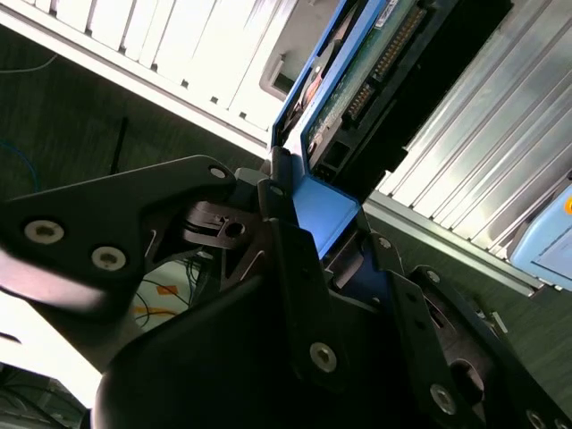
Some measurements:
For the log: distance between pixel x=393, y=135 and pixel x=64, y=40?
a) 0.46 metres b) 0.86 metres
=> a) 0.46 metres
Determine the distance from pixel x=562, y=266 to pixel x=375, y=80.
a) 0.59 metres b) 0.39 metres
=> a) 0.59 metres
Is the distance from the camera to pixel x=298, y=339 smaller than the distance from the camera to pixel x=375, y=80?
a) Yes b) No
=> a) Yes
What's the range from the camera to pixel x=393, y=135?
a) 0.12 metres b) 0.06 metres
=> a) 0.12 metres
